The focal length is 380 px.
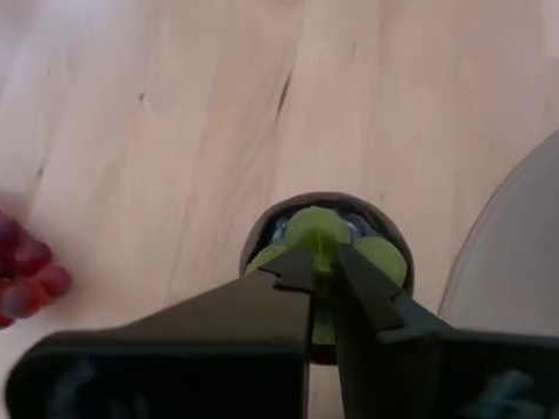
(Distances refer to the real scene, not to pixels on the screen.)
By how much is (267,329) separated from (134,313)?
0.563 feet

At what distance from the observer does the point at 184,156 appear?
22.1 cm

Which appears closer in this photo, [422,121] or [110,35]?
[422,121]

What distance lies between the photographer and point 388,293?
7.5 centimetres

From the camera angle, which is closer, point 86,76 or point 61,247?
point 61,247

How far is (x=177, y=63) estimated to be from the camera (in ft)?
0.79

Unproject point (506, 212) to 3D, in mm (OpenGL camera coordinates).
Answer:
(117, -2, -196)

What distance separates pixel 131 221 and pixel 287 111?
11.1 cm

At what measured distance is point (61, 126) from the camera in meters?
0.23

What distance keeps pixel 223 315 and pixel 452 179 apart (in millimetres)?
184

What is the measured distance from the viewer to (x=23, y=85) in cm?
24.8

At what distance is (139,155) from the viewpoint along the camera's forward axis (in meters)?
0.22

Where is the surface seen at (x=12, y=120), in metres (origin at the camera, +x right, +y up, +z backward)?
(-0.176, 0.059, -0.240)

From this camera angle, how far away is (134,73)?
9.53 inches

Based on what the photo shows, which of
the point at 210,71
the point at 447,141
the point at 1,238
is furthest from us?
the point at 210,71

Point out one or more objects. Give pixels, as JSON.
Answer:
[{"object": "dark round fruit", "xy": [280, 227]}]

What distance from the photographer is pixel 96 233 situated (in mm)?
211

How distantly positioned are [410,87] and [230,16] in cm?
12.7
